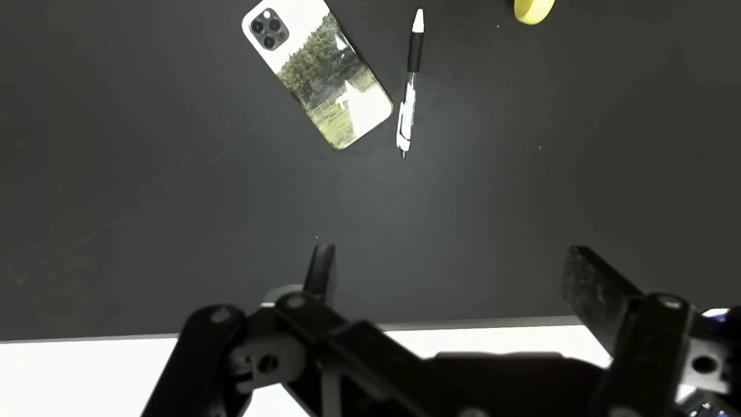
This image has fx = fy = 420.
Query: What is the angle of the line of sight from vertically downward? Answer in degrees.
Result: 25 degrees
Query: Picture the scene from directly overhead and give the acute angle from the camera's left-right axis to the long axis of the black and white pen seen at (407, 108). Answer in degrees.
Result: 85 degrees
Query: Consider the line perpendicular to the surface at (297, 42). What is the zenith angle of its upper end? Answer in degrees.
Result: 2 degrees
